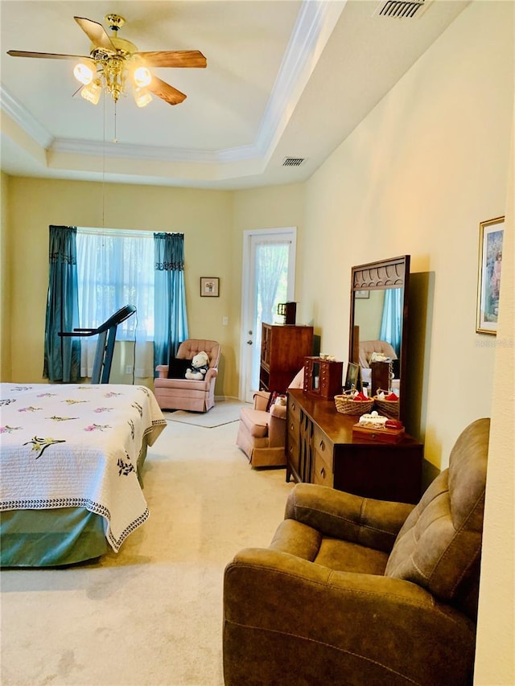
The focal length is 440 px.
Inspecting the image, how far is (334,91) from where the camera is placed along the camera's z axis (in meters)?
2.95

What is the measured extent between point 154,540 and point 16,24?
3.38 m

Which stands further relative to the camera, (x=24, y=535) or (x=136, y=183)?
(x=136, y=183)

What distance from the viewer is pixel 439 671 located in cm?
116

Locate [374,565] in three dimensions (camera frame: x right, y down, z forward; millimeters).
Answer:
(441, 840, 1641)

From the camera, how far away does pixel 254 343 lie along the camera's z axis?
19.7ft

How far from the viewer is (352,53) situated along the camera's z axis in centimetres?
247

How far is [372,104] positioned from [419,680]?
3.30m

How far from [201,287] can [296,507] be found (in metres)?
4.58

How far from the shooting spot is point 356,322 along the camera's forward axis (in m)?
3.25

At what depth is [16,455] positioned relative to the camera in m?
2.24

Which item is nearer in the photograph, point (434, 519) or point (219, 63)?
point (434, 519)

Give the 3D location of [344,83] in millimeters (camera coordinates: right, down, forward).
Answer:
(566, -1686, 2824)

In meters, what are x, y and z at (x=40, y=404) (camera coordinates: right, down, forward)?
(-1.51, 0.43, 3.03)

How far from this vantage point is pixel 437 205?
228 centimetres

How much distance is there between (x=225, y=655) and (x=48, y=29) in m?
3.62

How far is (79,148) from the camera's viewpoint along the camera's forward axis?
16.9 feet

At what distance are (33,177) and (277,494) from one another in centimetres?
501

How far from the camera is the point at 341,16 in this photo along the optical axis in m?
2.14

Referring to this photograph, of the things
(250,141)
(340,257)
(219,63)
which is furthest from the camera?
(250,141)

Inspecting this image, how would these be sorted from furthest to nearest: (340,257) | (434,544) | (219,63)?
(340,257) > (219,63) > (434,544)

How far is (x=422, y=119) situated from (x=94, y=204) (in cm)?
455

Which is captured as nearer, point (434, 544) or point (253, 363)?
point (434, 544)
